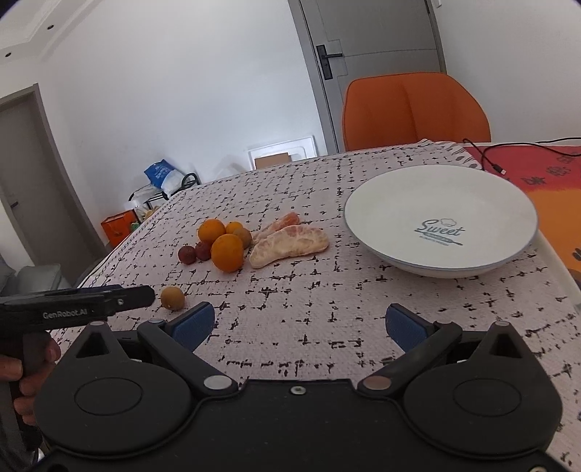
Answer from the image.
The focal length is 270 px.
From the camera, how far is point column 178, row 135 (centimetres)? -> 180.8
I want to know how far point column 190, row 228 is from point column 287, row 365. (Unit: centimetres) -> 31.5
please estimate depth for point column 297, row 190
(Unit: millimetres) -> 443
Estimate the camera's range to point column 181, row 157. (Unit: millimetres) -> 1907
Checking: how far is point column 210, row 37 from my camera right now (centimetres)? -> 137.5
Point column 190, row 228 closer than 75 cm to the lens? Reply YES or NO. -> YES
